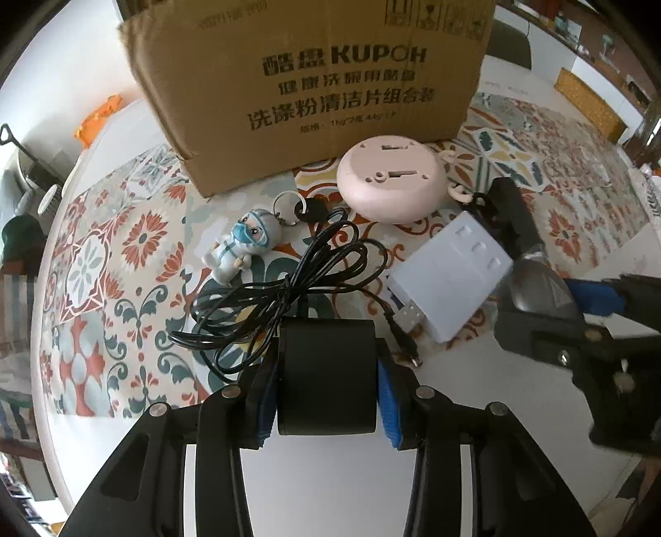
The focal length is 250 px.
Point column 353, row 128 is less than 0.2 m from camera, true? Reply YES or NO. YES
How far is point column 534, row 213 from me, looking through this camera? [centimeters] approximately 16.6 cm
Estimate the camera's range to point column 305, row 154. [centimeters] approximately 16.6 cm
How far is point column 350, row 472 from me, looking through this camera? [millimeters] approximately 110 mm
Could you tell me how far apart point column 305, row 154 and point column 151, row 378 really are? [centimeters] approximately 18.9 cm
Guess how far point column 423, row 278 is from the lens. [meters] approximately 0.130 m
